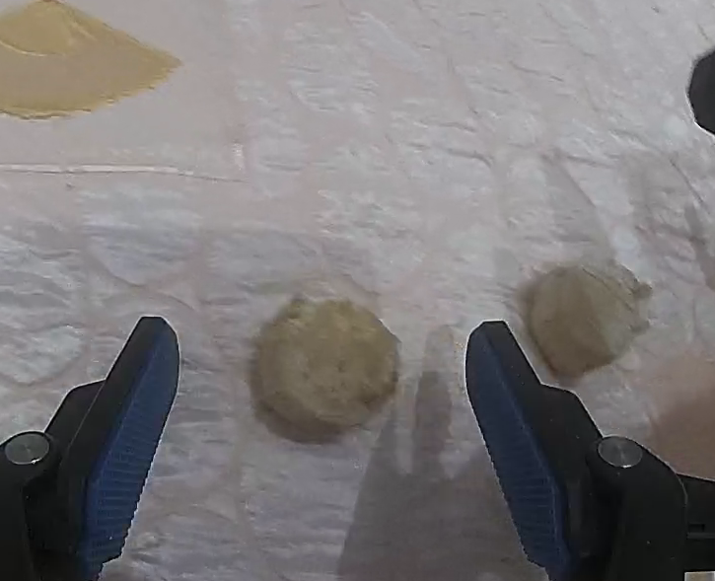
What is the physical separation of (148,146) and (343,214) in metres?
0.052

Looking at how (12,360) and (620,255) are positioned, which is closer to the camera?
(12,360)

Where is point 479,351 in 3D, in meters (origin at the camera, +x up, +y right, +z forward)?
(-0.012, 0.024, 0.118)

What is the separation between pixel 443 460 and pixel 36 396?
0.090 m

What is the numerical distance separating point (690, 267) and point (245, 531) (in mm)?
157

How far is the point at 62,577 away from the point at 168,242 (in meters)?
0.084

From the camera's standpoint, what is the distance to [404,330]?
0.145 meters

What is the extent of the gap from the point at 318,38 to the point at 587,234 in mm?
100

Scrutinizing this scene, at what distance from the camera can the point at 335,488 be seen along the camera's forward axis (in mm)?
127

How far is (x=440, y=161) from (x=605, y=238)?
0.057 m

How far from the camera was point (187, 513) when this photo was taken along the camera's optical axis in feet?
0.380

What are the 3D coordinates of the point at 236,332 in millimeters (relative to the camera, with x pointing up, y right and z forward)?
(-10, -27, 132)

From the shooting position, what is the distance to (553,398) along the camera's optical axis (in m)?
0.096

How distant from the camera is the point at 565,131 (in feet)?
0.609

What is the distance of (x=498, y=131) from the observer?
0.580 ft

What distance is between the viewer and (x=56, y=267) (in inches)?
4.88

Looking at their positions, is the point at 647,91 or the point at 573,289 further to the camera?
the point at 647,91

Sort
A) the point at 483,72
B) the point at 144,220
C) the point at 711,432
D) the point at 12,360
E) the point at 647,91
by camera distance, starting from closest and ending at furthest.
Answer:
the point at 12,360
the point at 144,220
the point at 711,432
the point at 483,72
the point at 647,91

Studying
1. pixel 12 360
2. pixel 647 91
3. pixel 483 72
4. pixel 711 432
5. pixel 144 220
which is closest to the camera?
pixel 12 360

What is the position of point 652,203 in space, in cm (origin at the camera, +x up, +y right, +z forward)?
(2.6, 10.0, 18.6)

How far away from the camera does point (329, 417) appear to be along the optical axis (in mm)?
120

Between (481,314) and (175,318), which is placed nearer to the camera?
(175,318)

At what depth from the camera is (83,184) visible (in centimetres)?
13.2
